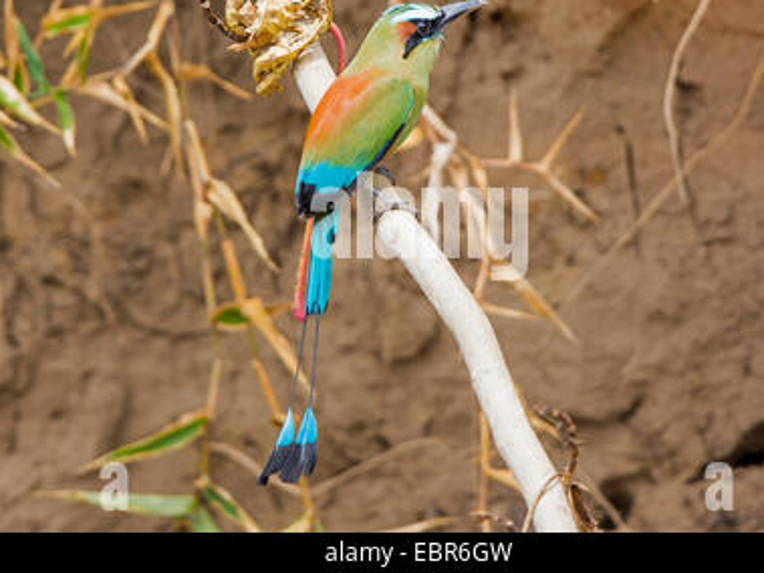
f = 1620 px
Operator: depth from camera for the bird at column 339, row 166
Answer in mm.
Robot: 1061 mm.
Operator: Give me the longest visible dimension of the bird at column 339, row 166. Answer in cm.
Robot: close to 32.5 cm
